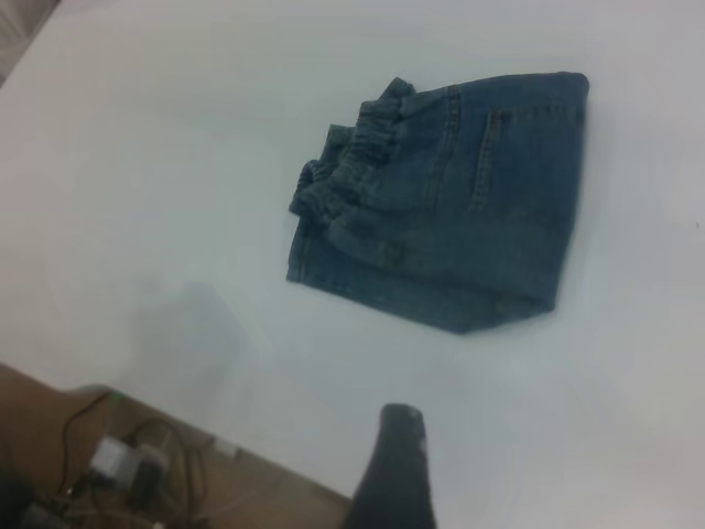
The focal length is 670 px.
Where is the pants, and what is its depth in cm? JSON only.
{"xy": [452, 197], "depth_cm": 62.7}
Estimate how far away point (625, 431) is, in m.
0.52
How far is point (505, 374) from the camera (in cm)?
57.6
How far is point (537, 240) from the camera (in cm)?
58.4
